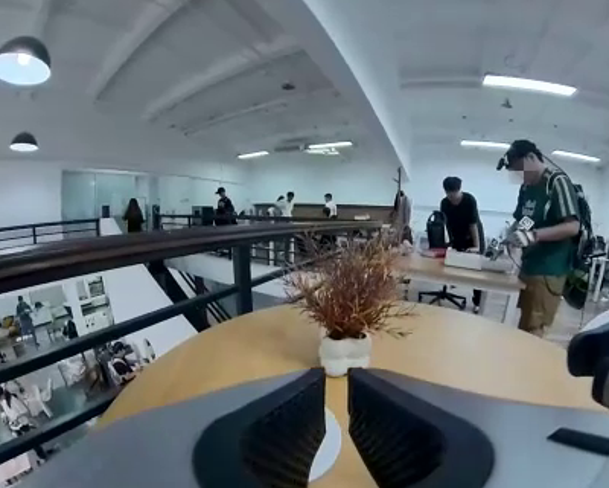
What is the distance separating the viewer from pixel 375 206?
6160 millimetres

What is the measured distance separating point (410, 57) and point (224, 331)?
425.3cm

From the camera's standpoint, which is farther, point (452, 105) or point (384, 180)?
point (384, 180)

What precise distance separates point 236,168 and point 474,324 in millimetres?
7709

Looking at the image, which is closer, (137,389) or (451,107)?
(137,389)

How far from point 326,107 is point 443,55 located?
2.729 m

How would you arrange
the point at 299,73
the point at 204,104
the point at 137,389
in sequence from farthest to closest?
1. the point at 204,104
2. the point at 299,73
3. the point at 137,389

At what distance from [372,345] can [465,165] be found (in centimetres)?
650.8

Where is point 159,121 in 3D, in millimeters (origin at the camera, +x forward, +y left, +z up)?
(5284, 3848, 3194)

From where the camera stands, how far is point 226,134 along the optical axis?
6501 millimetres

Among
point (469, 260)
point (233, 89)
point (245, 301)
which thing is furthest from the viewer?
point (233, 89)

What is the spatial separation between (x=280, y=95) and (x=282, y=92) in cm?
11.6

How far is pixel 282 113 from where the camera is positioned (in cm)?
520.6

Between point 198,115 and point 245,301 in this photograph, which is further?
point 198,115

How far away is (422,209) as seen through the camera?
5692mm

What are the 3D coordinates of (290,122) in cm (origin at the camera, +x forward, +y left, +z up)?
(567.8, 42.6, 314.3)

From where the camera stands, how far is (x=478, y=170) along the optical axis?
4872 millimetres

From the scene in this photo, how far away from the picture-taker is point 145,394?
30.8cm

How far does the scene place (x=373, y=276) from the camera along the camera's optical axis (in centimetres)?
31.2

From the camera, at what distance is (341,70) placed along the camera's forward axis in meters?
1.536

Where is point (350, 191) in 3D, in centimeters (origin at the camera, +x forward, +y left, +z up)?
(631.7, -128.5, 149.4)

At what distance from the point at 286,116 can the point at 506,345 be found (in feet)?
19.813

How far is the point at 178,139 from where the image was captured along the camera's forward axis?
5843mm
